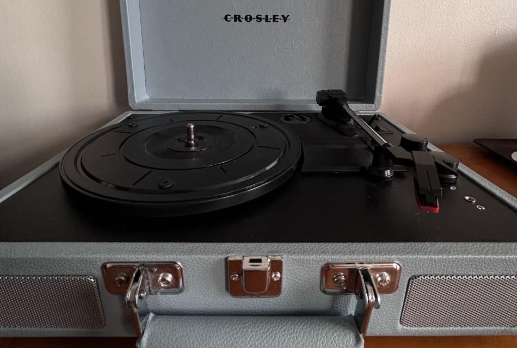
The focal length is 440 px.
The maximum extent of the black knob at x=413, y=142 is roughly 25 millimeters.
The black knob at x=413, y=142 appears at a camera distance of 387 millimeters.
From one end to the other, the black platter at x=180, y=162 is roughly 215 millimeters.
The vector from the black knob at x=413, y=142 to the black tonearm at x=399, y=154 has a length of 37 millimeters.
